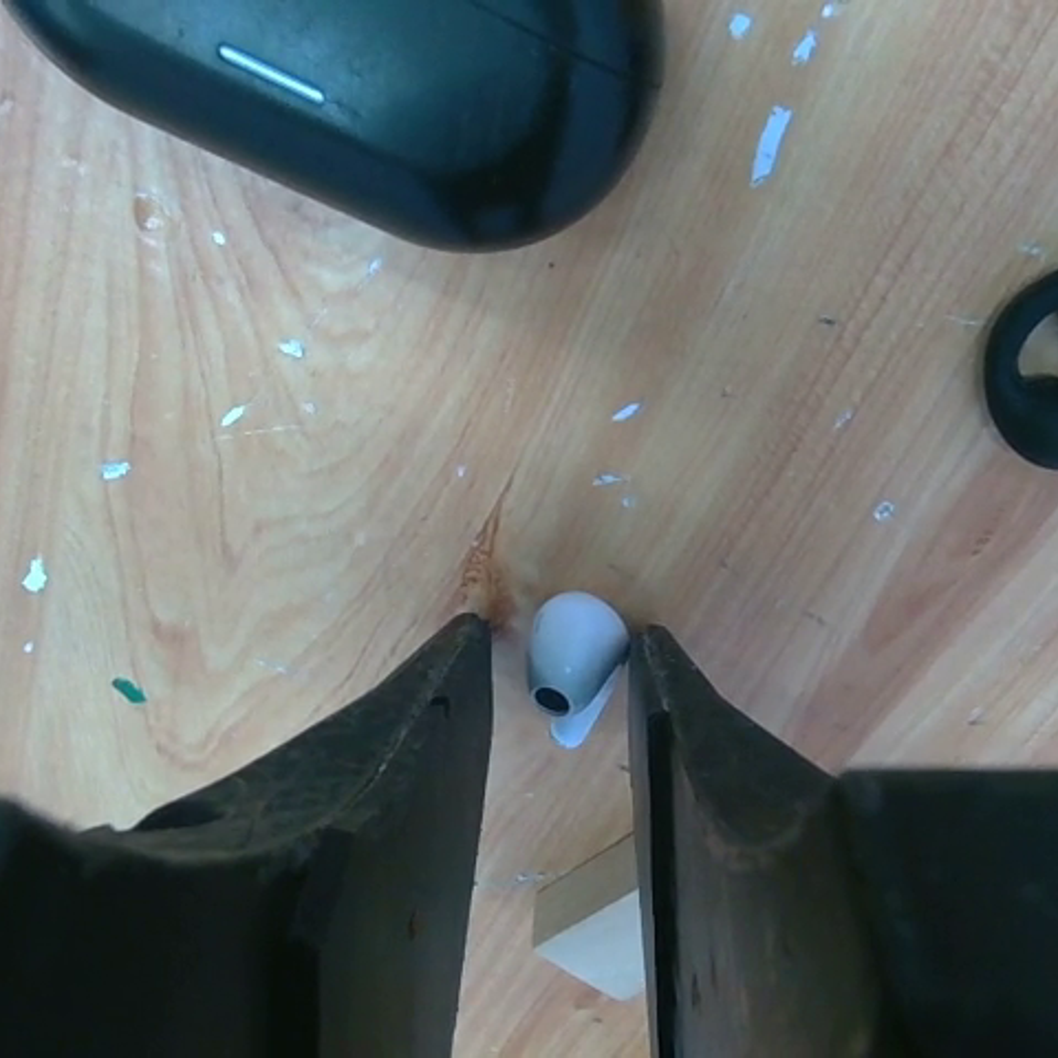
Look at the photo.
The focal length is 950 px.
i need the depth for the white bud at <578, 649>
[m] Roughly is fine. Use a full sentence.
The range from the camera to the white bud at <578, 649> is 0.14 m.

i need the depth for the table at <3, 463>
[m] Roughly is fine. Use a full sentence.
The range from the camera to the table at <3, 463> is 0.14 m.

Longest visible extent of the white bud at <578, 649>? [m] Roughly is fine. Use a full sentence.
Lengthwise, the white bud at <578, 649> comes in at around 0.02 m.

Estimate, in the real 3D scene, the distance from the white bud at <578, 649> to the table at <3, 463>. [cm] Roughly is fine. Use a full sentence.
The distance of the white bud at <578, 649> from the table at <3, 463> is about 9 cm.

